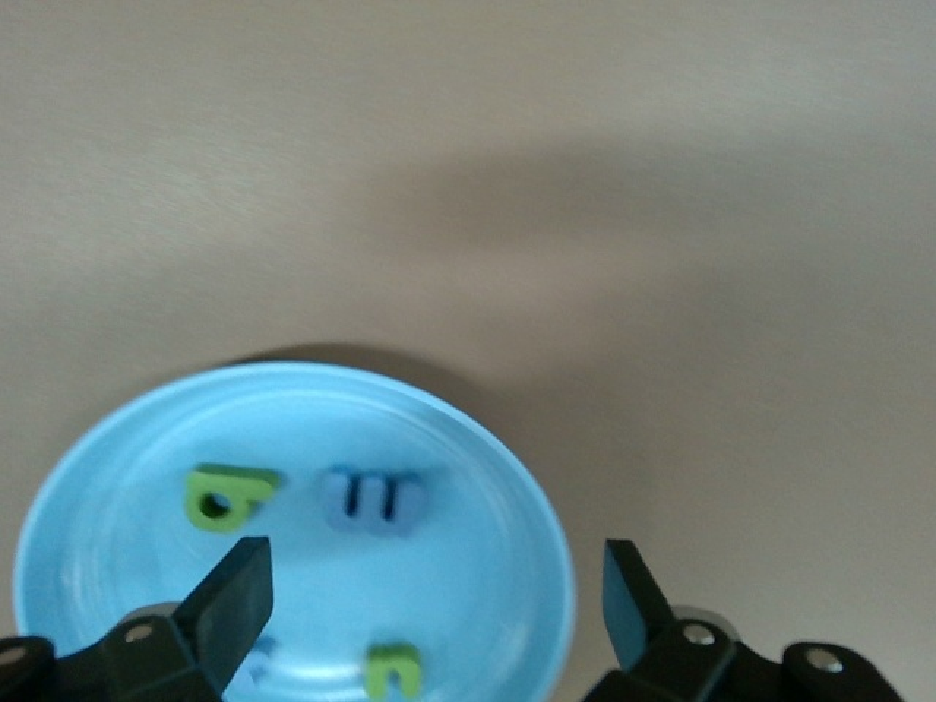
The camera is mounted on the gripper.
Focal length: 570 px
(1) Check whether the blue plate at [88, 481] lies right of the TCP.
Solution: no
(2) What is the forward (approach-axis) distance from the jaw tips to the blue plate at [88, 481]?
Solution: 35 mm.
